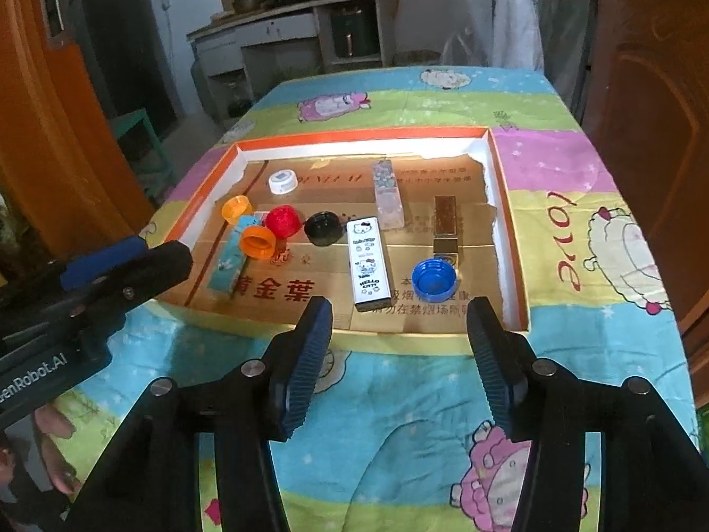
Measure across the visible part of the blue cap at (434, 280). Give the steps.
Actual size ≈ 3.1 cm
Opposite edges: (411, 280), (456, 280)
Size in the image = 456 - 411 = 45 px
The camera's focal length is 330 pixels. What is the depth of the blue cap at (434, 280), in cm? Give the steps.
Depth = focal length * actual size / size in the image = 330 * 3.1 / 45 = 22.7 cm
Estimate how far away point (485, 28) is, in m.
1.766
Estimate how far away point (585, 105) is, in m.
1.047
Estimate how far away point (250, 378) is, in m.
0.071
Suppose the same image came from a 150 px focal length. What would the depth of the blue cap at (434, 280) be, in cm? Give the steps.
Depth = focal length * actual size / size in the image = 150 * 3.1 / 45 = 10.3 cm
